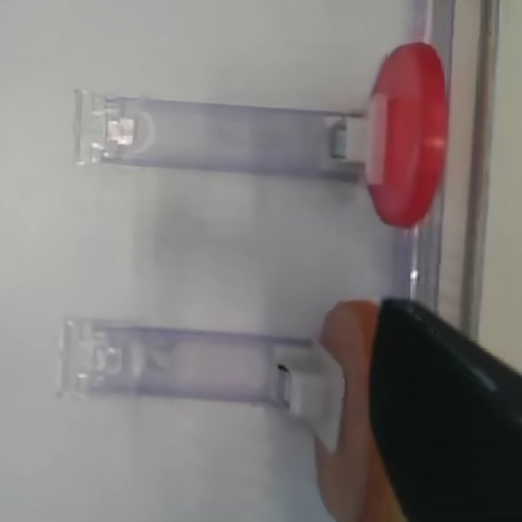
The estimated length of the tomato slice is 8.0 centimetres.
In this image, the depth of the tomato slice is roughly 29.3 centimetres.
